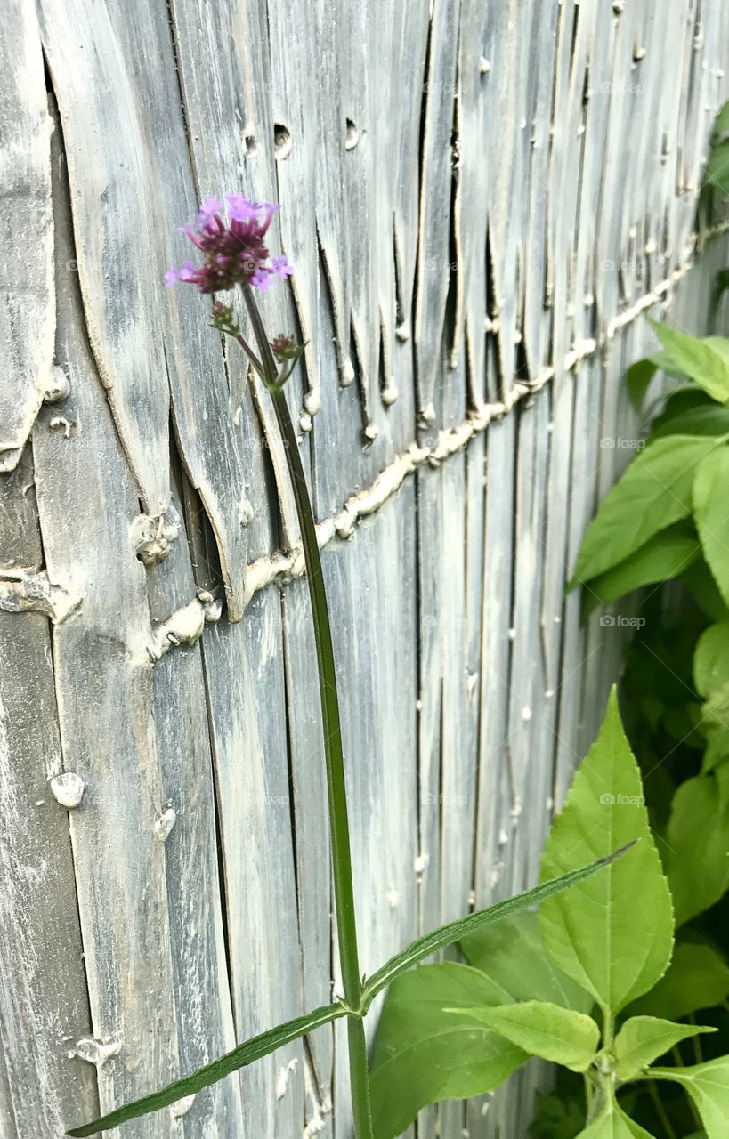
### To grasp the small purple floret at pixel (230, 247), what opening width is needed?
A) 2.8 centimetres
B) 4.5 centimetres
A)

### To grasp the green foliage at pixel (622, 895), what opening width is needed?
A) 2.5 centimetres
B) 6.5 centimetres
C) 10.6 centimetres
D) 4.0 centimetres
D)

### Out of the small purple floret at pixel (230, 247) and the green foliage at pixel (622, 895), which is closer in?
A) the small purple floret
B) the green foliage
A)

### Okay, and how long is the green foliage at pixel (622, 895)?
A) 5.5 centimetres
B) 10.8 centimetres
B)

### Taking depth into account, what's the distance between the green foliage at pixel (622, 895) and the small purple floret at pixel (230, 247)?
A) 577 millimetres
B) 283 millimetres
B)

